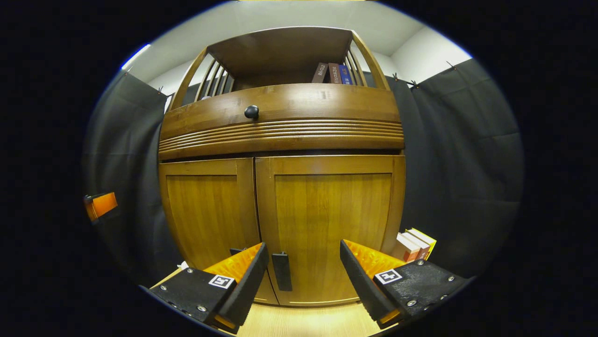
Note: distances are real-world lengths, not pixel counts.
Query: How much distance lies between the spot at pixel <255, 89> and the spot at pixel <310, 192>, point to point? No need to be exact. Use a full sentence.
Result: The 3D distance between the spot at pixel <255, 89> and the spot at pixel <310, 192> comes to 9 in.
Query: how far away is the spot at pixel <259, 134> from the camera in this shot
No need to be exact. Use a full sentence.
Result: The distance between the lens and the spot at pixel <259, 134> is 9 in.
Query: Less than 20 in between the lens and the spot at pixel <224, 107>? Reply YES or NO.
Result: YES
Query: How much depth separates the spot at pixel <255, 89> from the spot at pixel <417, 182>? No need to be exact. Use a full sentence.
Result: Relative to the camera, the spot at pixel <417, 182> is deeper than the spot at pixel <255, 89> by 20 in.
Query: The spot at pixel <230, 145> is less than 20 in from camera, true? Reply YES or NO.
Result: YES
